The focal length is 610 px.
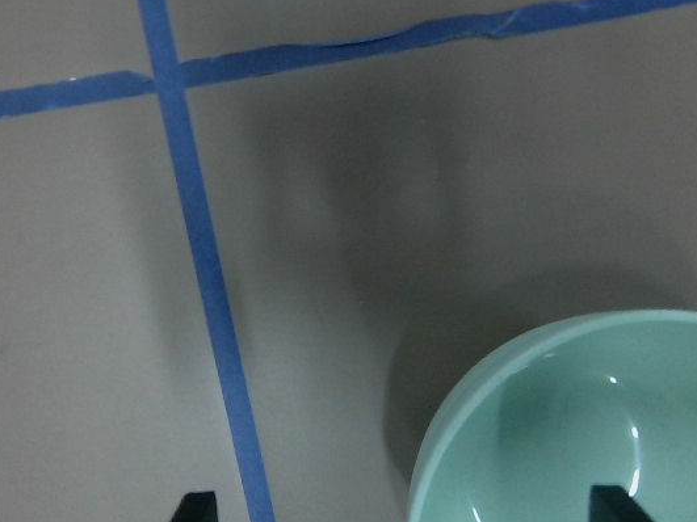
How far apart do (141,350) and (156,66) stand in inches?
4.25

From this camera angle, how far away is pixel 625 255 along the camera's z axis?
24.8 centimetres

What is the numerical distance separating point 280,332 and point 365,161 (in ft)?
0.245

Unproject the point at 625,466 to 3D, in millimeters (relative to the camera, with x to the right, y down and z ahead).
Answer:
(115, 85, 248)

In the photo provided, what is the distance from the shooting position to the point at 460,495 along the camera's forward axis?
0.774 ft

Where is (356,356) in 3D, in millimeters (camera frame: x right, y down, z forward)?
(3, 38, 243)

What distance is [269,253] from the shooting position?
0.777 ft

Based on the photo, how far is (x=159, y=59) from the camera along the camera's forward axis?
0.746 feet

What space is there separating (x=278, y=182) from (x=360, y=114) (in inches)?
1.59

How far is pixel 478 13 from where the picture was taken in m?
0.234

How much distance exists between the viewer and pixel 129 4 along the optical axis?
22.5 centimetres

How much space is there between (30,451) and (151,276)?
0.280ft

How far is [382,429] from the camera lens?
0.810ft

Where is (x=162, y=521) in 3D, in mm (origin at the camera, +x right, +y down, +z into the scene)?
(-76, 106, 245)

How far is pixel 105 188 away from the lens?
0.756 ft

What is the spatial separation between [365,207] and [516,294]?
71mm

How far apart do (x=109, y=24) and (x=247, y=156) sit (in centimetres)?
6.8

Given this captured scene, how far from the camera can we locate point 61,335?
0.770 feet
